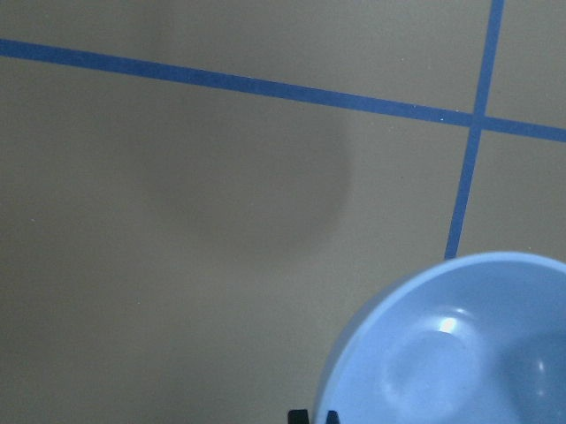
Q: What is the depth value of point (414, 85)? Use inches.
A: Approximately 12 inches.
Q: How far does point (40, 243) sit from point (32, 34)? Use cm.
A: Looks like 13 centimeters.
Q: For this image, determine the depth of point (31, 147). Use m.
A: Around 0.26 meters.
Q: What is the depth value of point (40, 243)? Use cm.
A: 27 centimeters or so.
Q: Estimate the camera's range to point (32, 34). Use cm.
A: Close to 25 centimeters.
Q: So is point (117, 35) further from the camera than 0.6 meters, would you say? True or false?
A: false
